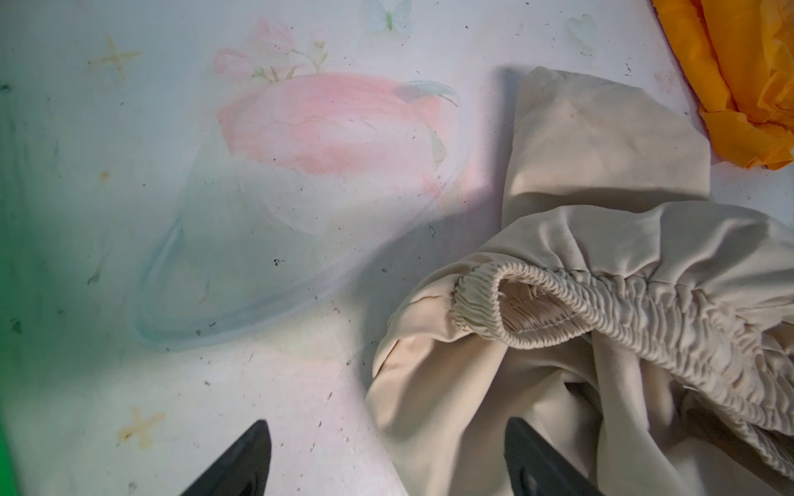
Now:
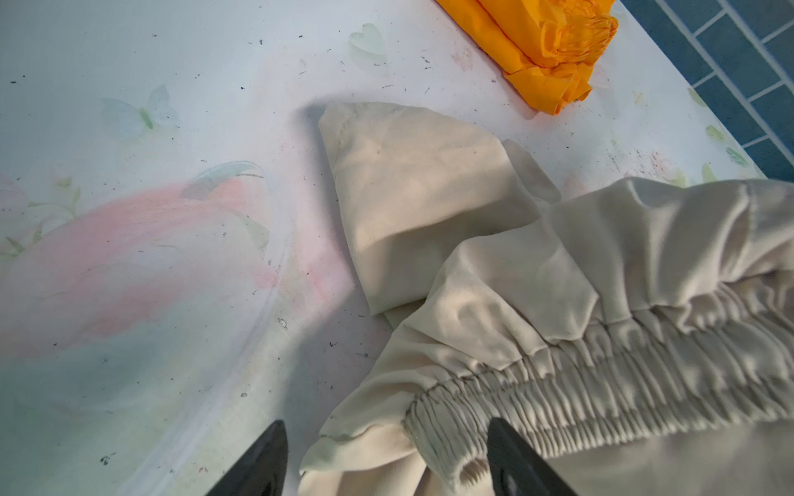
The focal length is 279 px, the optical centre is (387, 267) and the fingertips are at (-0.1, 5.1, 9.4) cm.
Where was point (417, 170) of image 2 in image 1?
[603, 146]
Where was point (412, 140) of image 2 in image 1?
[613, 115]
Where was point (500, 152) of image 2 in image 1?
[705, 158]
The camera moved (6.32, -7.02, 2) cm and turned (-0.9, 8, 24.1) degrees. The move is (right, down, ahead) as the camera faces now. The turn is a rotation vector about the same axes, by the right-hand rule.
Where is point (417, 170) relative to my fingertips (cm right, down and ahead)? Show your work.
Same point in image 1: (603, 146)
Lens distortion: small
Without the rotation = (603, 146) rotated by (0.9, -8, -24.1) degrees = (487, 86)
Shift in y = 86 - 170 = -84 px
Pixels from centre = 86 - 267 = -181 px
Depth = (focal length * move down - pixels from centre * move ahead) / shift = (279 * (-7.02) - (-181) * 2) / (-84) = (-1958.58 - (-362)) / (-84) = -1596.58 / (-84) = 19.0 cm
Right of the camera: about 2.0 cm
Down from the camera: about -6.2 cm
From the fingertips = (right, down, depth) - fingertips = (2.0, -6.2, 19.0) - (-0.1, 5.1, 9.4) = (2.1, -11.3, 9.6) cm
If I closed now, would that point be between the fingertips? no
